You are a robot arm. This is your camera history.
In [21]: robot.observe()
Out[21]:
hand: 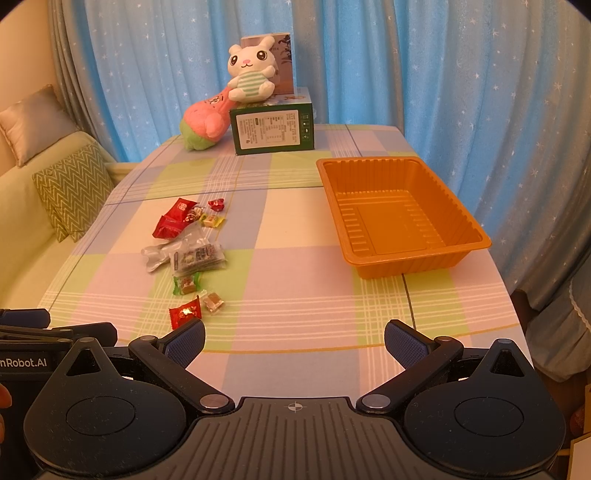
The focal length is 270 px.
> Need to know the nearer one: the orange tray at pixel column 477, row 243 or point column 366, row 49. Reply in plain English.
Of the orange tray at pixel column 477, row 243 and point column 366, row 49, the one in front from the camera's view is the orange tray at pixel column 477, row 243.
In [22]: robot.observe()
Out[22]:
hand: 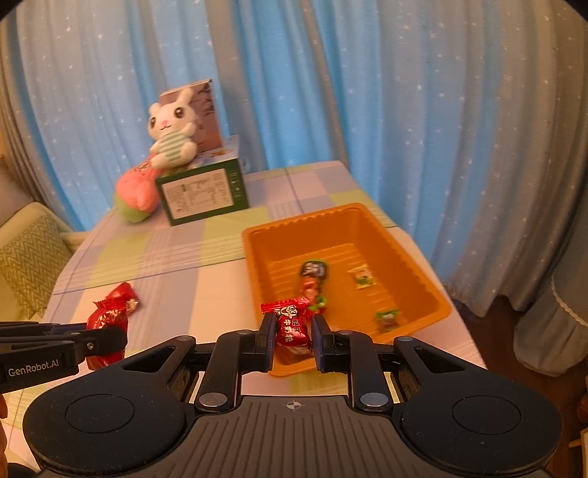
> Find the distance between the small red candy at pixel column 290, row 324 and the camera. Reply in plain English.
Measured from the camera, the small red candy at pixel column 290, row 324 is 137 millimetres away.
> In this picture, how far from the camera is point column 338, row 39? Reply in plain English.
In this image, the depth of point column 338, row 39 is roughly 605 millimetres.
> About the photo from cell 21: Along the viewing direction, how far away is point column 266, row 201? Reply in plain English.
The distance from the camera to point column 266, row 201 is 513 millimetres.
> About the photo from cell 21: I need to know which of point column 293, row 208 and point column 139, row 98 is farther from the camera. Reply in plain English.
Of the pair point column 293, row 208 and point column 139, row 98, the one farther out is point column 139, row 98.
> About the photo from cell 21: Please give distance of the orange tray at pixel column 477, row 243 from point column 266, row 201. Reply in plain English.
The vector from the orange tray at pixel column 477, row 243 to point column 266, row 201 has a length of 367 millimetres.
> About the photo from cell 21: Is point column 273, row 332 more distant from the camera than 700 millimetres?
nope
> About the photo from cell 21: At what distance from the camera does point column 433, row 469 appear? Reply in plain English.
The range from the camera to point column 433, row 469 is 34 millimetres.
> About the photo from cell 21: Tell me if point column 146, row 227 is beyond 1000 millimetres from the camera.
nope
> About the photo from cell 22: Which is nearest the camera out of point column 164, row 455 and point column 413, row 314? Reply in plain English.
When point column 164, row 455 and point column 413, row 314 are compared by distance to the camera, the closer is point column 164, row 455.
